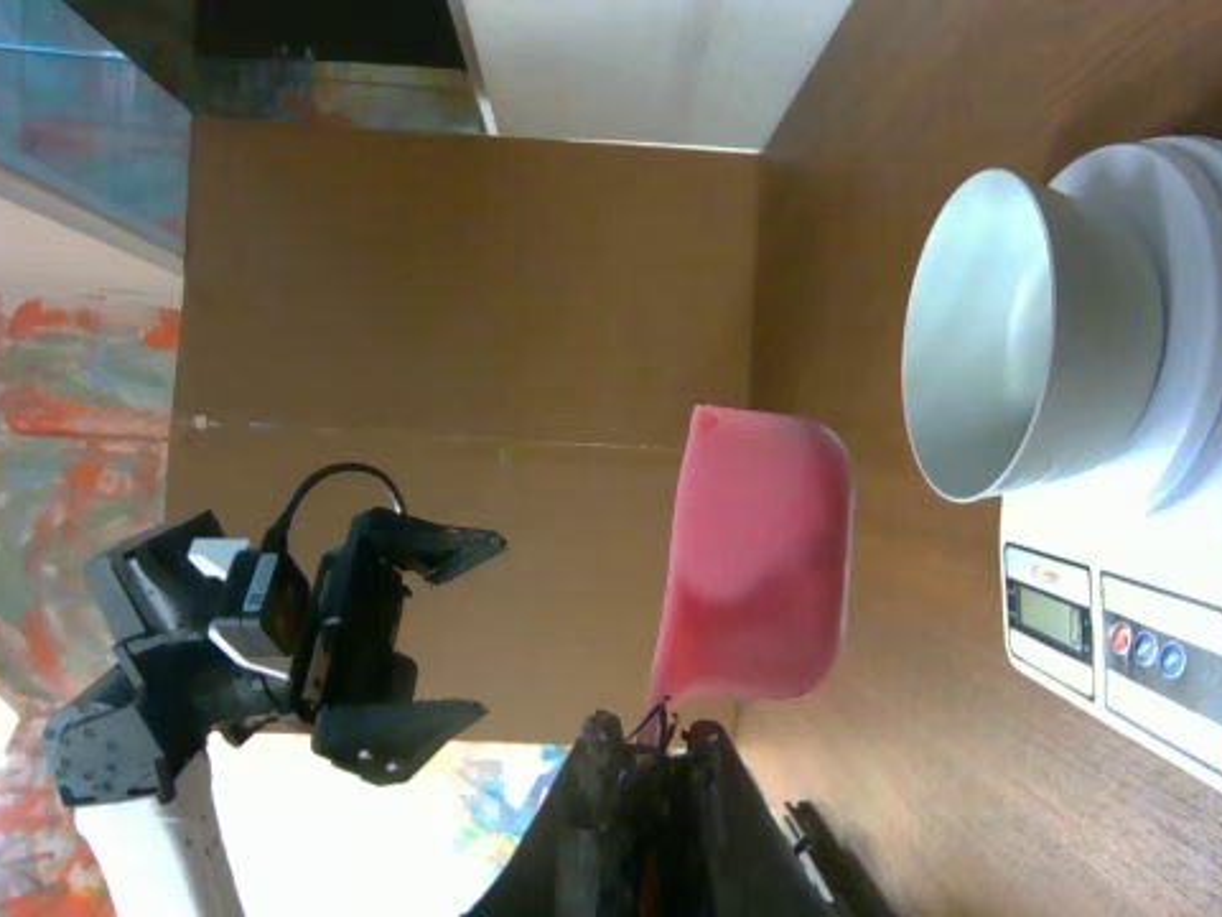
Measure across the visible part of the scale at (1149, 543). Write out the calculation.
True size: about 21.5 cm
Edges: (1138, 741), (1174, 138)
Apparent size = sqrt((1174 - 1138)^2 + (741 - 138)^2) = 604 px
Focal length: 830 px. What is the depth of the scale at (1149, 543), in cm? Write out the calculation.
Depth = focal length * true size / apparent size = 830 * 21.5 / 604 = 29.5 cm
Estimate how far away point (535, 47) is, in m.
0.867
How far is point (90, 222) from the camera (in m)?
1.747
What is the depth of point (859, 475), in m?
0.677
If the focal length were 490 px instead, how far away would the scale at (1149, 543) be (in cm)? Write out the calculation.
Depth = focal length * true size / apparent size = 490 * 21.5 / 604 = 17.4 cm
